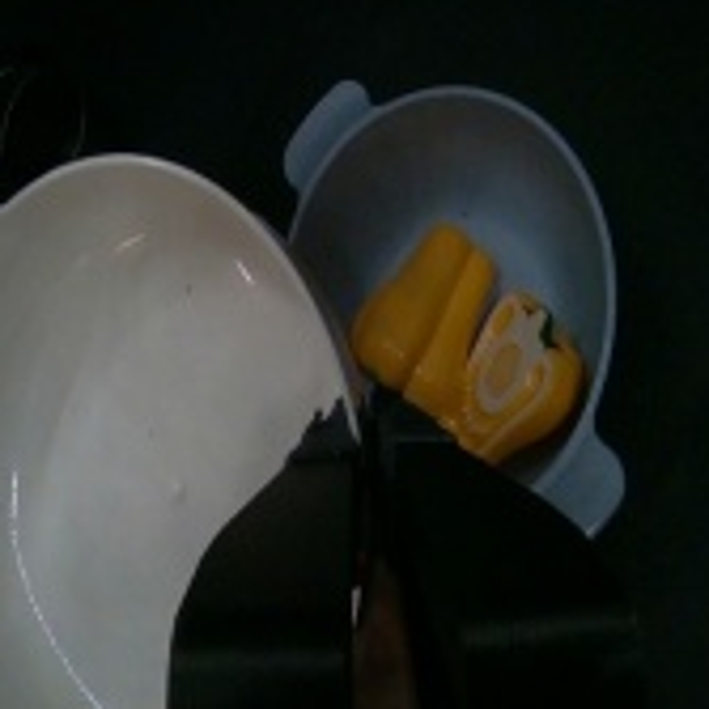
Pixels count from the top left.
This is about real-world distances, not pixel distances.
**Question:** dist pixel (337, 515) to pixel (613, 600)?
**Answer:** 0.037 metres

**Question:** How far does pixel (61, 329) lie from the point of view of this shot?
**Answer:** 0.161 metres

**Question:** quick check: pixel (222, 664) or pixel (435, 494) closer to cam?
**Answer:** pixel (222, 664)

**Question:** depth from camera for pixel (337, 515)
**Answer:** 0.094 metres

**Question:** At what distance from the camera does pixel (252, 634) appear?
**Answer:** 0.073 metres

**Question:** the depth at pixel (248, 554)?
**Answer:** 0.086 metres

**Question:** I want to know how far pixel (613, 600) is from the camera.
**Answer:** 0.076 metres

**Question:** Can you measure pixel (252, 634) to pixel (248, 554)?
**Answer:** 0.013 metres

